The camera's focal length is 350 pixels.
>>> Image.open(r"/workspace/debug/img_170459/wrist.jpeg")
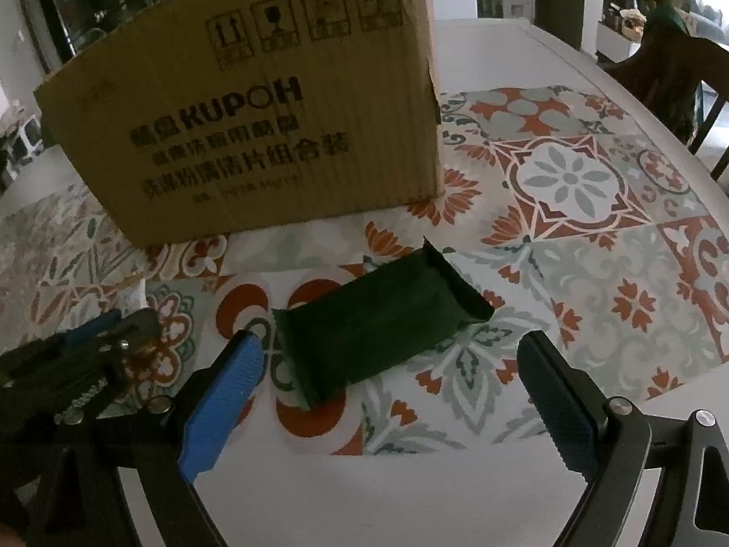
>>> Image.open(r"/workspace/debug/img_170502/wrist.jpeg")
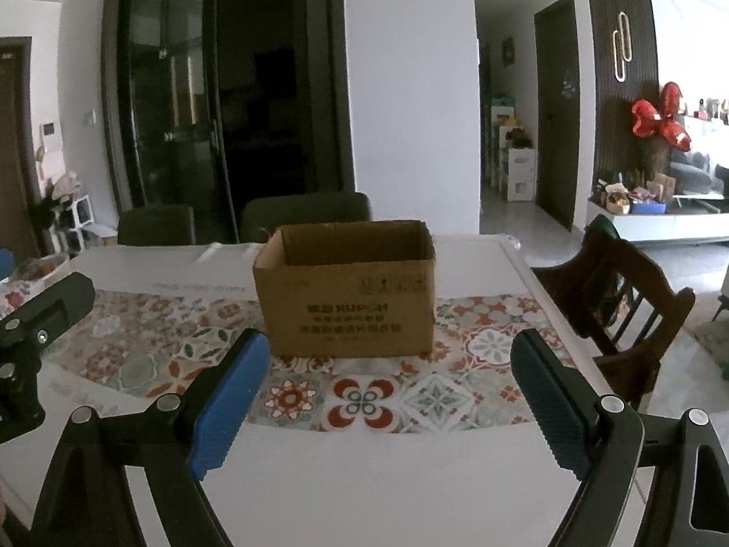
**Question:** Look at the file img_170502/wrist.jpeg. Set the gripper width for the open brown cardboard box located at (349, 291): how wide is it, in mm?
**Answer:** I'd estimate 226 mm.

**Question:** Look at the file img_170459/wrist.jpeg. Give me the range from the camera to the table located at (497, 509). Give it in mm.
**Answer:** Close to 94 mm.

